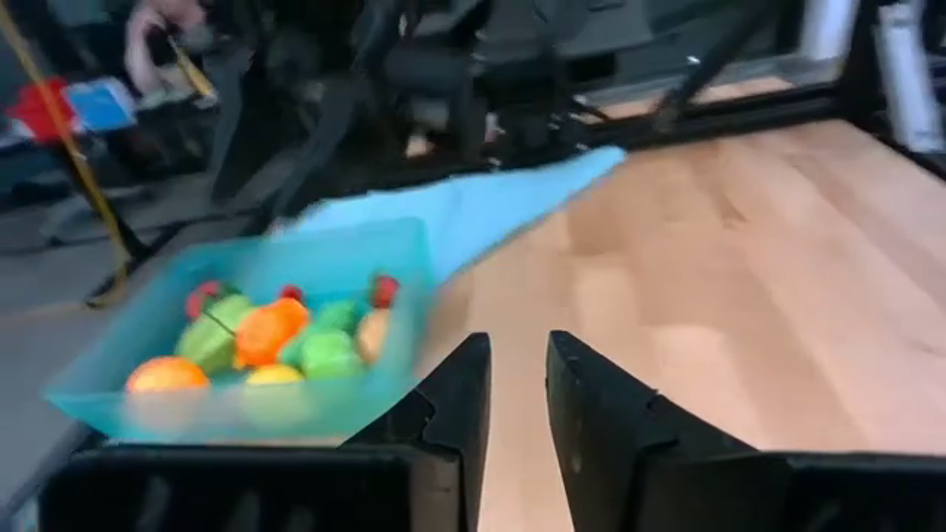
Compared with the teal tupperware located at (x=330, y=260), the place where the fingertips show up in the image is lower.
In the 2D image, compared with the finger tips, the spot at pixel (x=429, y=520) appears lower.
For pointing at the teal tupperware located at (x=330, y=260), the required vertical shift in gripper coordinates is down.
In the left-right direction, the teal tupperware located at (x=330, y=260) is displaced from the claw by 15.4 cm left.
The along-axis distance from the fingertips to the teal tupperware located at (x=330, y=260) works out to 34.2 cm.
